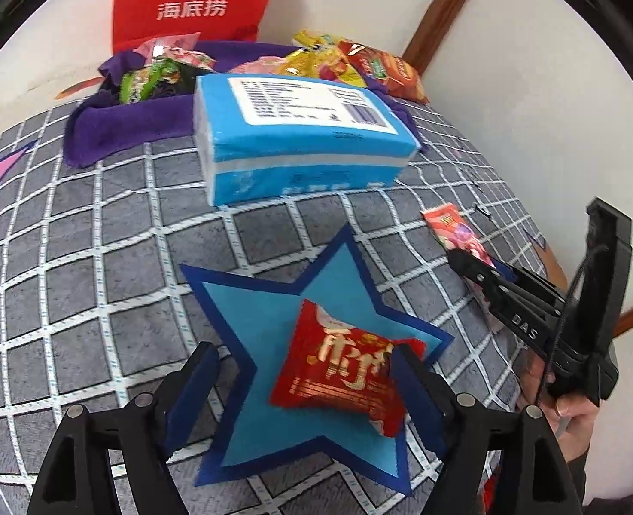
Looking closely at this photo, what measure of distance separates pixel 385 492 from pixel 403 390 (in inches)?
2.84

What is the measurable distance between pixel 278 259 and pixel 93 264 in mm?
111

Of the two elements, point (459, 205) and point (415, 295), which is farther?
point (459, 205)

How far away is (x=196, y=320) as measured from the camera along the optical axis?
0.385 ft

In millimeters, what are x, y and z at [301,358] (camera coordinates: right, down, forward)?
(-7, 47, 118)

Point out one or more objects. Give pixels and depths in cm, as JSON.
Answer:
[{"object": "purple cloth", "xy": [124, 119], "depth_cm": 13.9}, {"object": "red snack packet", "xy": [339, 372], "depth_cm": 11.3}, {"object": "blue tissue pack", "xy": [300, 137], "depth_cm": 13.9}, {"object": "blue felt star", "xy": [291, 321], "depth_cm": 13.5}]

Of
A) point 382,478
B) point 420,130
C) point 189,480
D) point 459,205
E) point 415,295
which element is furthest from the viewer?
point 420,130

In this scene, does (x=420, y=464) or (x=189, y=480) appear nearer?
(x=189, y=480)

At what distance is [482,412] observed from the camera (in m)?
0.059

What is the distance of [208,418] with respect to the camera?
9.3cm

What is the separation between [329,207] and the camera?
185 millimetres

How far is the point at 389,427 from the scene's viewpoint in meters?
0.111

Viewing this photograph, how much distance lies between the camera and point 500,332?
190 millimetres

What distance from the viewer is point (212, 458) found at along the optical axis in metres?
0.084

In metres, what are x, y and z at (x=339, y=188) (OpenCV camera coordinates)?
(0.018, -0.054, 0.199)

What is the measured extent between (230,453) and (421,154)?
347mm

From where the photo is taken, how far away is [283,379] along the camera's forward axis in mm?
113

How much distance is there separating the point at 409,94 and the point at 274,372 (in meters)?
0.513
